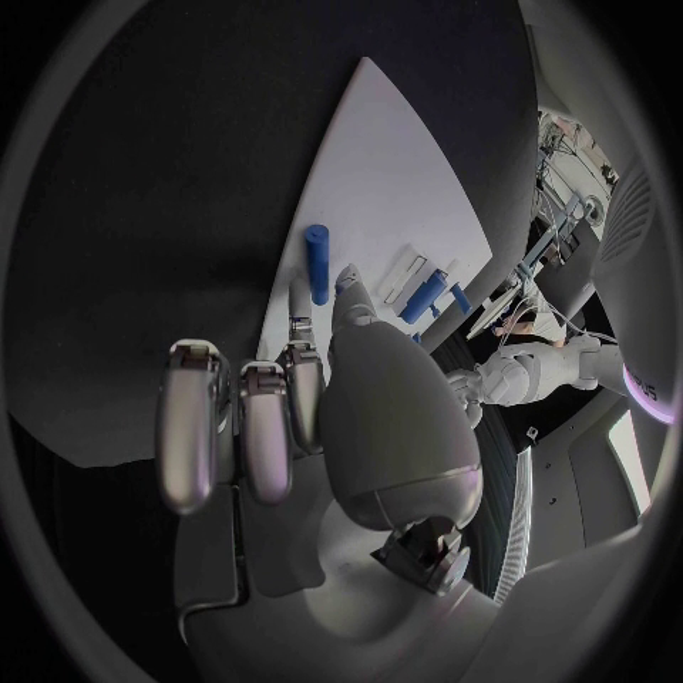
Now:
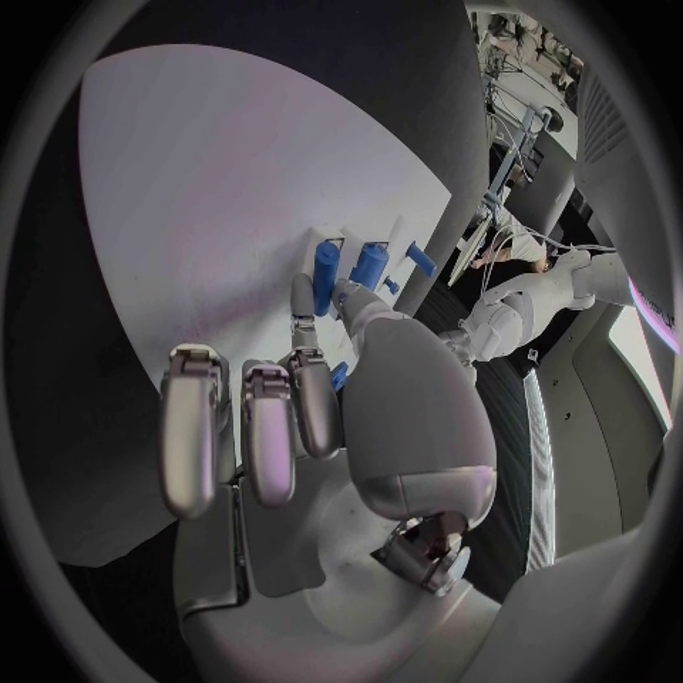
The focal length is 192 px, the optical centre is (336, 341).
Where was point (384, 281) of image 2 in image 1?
[431, 304]
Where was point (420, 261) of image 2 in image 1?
[459, 298]
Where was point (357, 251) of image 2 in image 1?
[429, 272]
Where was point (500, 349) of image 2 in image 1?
[506, 396]
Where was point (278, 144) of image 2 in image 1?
[417, 183]
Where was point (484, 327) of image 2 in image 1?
[496, 374]
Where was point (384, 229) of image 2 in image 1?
[443, 262]
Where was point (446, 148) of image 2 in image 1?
[497, 218]
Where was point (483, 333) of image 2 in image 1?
[494, 379]
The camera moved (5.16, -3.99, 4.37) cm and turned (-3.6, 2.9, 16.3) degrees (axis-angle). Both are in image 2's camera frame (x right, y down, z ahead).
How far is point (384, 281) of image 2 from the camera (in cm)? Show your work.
Same point in image 1: (431, 304)
Lens distortion: too large to triangulate
Depth by eye ≈ 24.5 cm
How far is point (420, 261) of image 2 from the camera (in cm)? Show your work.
Same point in image 1: (459, 298)
Lens distortion: too large to triangulate
Depth by eye ≈ 23.1 cm
